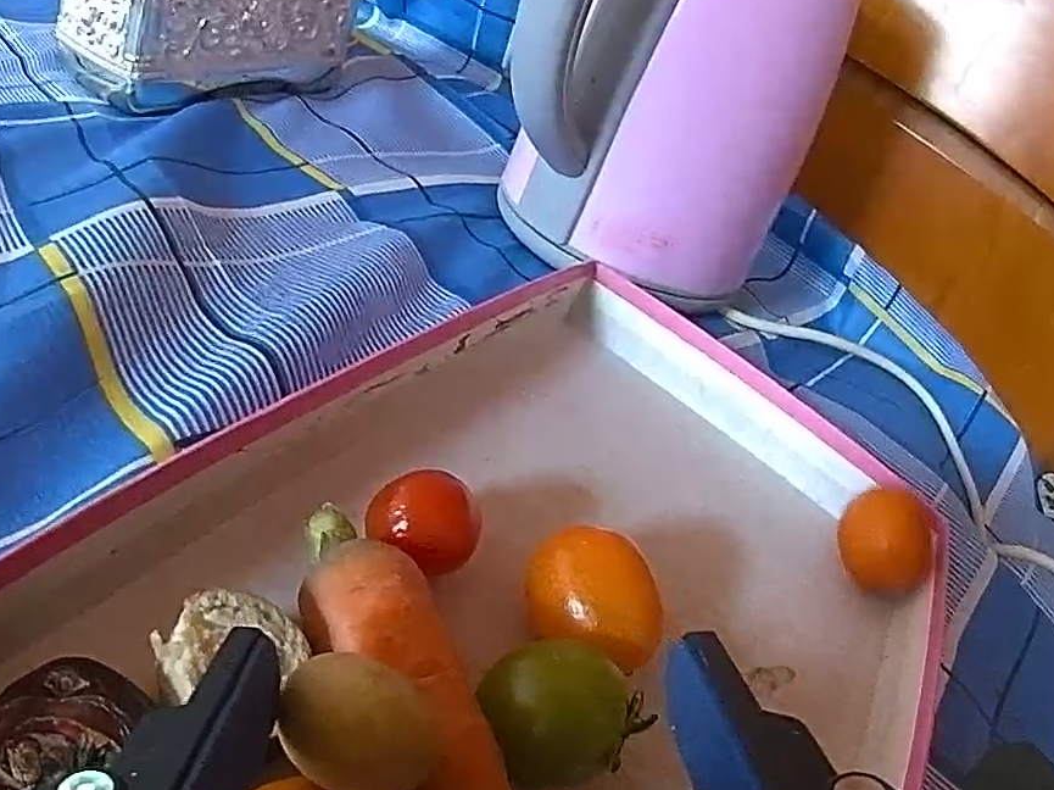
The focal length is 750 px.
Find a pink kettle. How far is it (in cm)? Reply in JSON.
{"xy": [678, 44], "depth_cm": 27.8}
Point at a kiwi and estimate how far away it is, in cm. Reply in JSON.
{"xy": [357, 723], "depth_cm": 11.5}
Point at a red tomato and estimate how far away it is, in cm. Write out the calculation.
Location: (425, 521)
Edges: (383, 486), (475, 550)
Size in the image = √((475 − 383)² + (550 − 486)²) = 112 px
Real size ≈ 2.8 cm
Depth = focal length × real size ÷ size in the image = 750 × 2.8 ÷ 112 = 18.8 cm
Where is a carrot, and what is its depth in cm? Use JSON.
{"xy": [469, 766], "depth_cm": 13.1}
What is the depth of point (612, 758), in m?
0.150
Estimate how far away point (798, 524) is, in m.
0.267
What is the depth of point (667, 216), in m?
0.326
